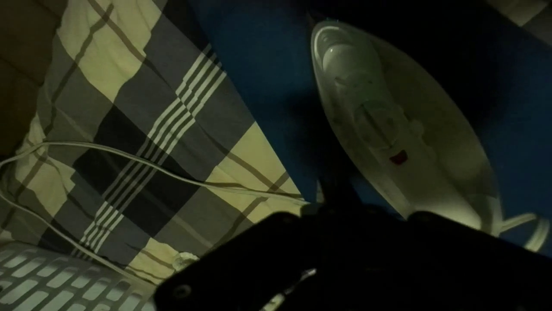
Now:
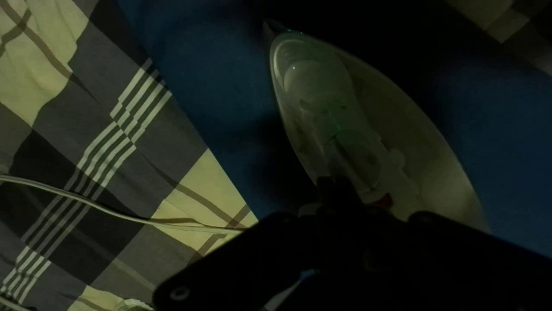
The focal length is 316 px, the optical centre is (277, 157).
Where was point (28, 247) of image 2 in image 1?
[106, 202]
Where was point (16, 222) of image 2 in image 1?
[98, 182]
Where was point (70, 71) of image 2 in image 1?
[144, 56]
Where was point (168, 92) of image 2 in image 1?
[223, 73]
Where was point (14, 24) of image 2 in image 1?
[99, 16]
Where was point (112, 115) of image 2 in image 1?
[177, 93]
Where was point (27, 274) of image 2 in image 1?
[103, 227]
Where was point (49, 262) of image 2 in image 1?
[122, 216]
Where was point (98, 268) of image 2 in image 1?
[160, 223]
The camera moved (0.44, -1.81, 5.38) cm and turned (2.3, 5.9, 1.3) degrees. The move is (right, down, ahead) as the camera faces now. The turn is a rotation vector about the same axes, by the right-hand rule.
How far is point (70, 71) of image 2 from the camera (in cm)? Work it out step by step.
Match in image 1: (144, 56)
Lens distortion: small
Without the rotation = (144, 56) rotated by (-2.3, -5.9, -1.3) degrees = (103, 69)
Parallax in x = 103 - 70 = 33 px
Pixels from centre = 103 - 277 = -174 px
Depth = (focal length · move right - pixels from centre · move ahead) / parallax = (316 · 0.44 - (-174) · 5.38) / 33 = (139.04 - (-936.12)) / 33 = 1075.16 / 33 = 32.6 cm
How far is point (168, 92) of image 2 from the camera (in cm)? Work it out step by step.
Match in image 1: (223, 73)
Lens distortion: small
Without the rotation = (223, 73) rotated by (-2.3, -5.9, -1.3) degrees = (188, 86)
Parallax in x = 188 - 168 = 20 px
Pixels from centre = 188 - 277 = -89 px
Depth = (focal length · move right - pixels from centre · move ahead) / parallax = (316 · 0.44 - (-89) · 5.38) / 20 = (139.04 - (-478.82)) / 20 = 617.86 / 20 = 30.9 cm
